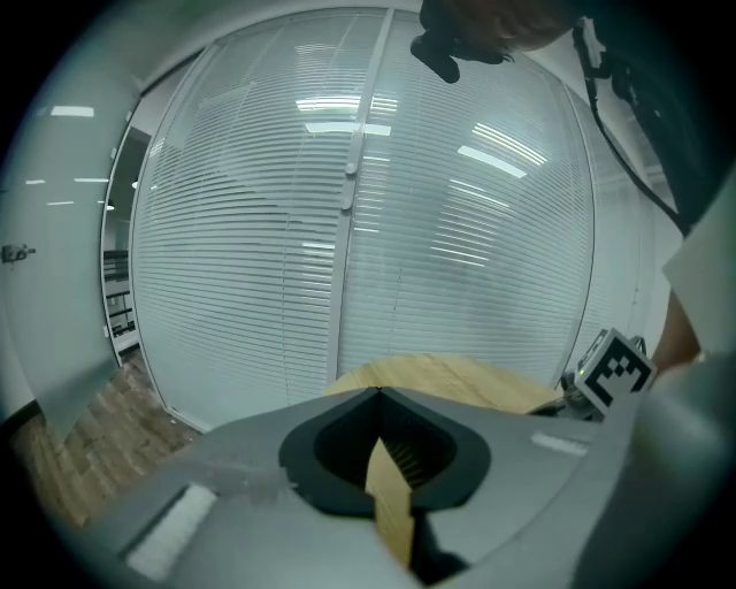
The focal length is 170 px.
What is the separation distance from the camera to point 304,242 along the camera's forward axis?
41.7 cm

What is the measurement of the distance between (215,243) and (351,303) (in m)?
0.449

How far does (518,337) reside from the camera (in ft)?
1.616

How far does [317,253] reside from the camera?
1.392ft

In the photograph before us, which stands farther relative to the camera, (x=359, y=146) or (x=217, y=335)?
(x=217, y=335)

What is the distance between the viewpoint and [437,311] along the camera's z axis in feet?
1.526

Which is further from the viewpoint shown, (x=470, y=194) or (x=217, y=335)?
(x=217, y=335)

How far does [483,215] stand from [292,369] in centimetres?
72.7

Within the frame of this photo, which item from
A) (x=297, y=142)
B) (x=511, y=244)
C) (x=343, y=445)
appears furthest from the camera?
(x=511, y=244)

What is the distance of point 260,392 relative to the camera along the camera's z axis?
51.7 centimetres

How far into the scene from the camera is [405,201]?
15.75 inches

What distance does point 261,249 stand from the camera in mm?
415

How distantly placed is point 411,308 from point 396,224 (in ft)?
0.734

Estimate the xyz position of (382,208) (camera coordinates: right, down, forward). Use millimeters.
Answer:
(29, -216, 403)

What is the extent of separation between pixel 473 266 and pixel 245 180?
2.242 ft

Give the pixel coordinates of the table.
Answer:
(447,373)

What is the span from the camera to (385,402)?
0.306 ft

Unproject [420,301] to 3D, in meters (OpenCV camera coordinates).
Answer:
(0.134, 0.017, 0.458)
